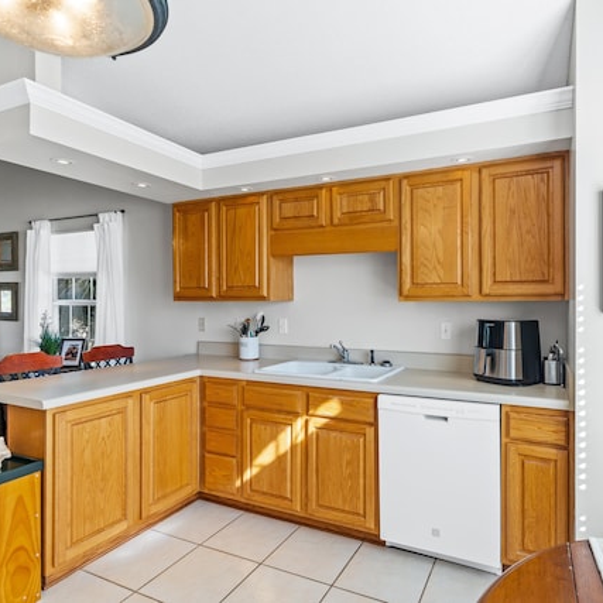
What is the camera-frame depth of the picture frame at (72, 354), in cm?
441.6
